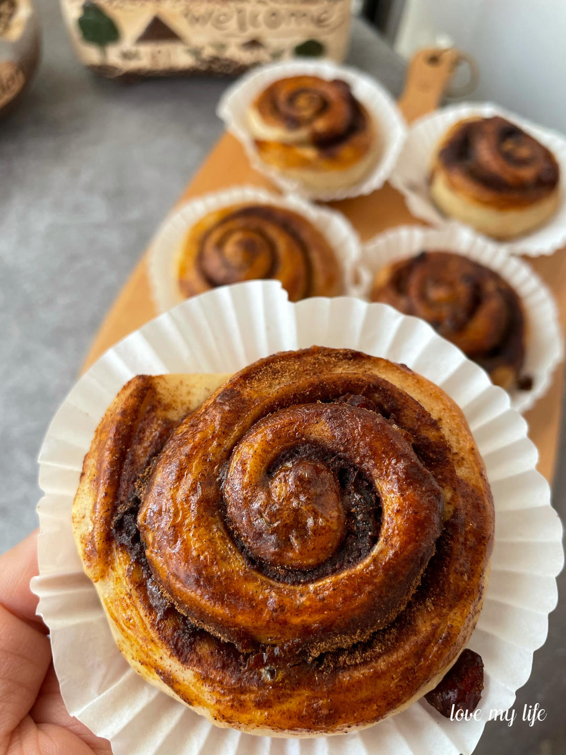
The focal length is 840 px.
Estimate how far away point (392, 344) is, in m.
0.220
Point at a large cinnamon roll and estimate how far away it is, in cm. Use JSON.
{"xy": [287, 537], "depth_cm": 17.4}
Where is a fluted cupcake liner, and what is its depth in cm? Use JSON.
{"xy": [236, 196], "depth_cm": 32.3}
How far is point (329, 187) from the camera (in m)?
0.326
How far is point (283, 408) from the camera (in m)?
0.186
